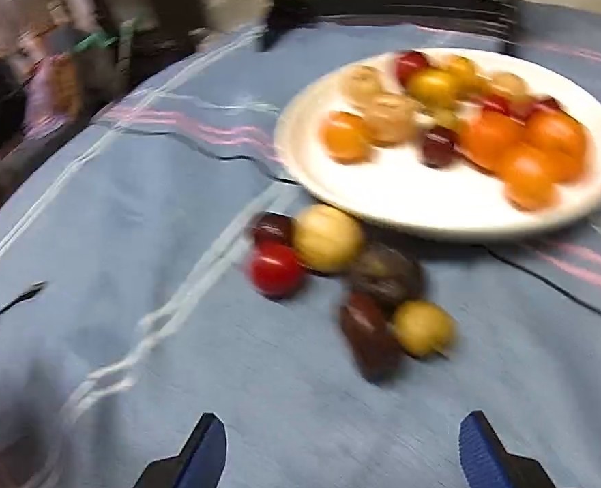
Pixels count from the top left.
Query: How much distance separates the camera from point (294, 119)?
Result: 31.4 cm
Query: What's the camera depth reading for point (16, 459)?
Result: 20.1 cm
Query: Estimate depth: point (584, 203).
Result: 19.7 cm
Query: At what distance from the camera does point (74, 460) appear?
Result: 19.3 cm
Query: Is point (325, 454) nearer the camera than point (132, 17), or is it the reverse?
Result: point (325, 454)
